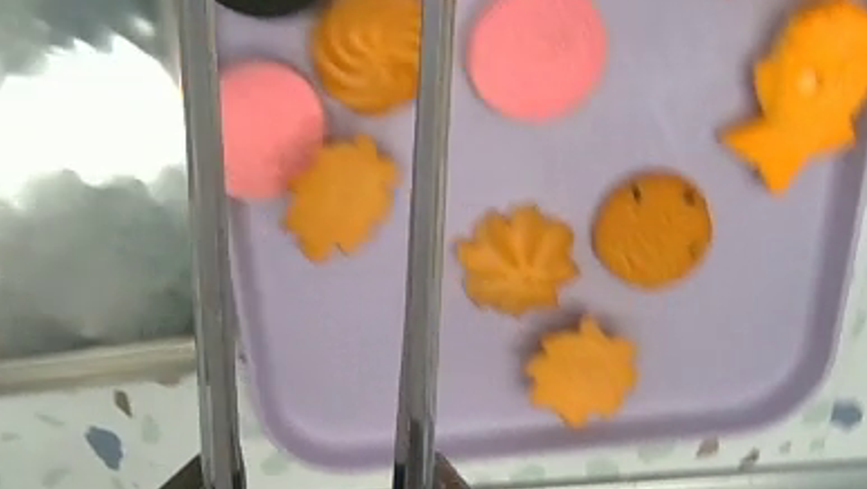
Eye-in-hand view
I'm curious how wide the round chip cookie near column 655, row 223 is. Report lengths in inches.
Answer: Around 1.6 inches, I'd say.
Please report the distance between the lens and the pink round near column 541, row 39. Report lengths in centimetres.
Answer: Around 27.2 centimetres.
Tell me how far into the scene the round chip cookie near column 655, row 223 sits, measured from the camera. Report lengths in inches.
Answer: The depth is 11.9 inches.
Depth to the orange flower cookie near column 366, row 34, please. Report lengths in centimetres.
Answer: Around 26.4 centimetres.
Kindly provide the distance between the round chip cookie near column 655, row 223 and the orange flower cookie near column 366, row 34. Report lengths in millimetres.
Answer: Looks like 119 millimetres.
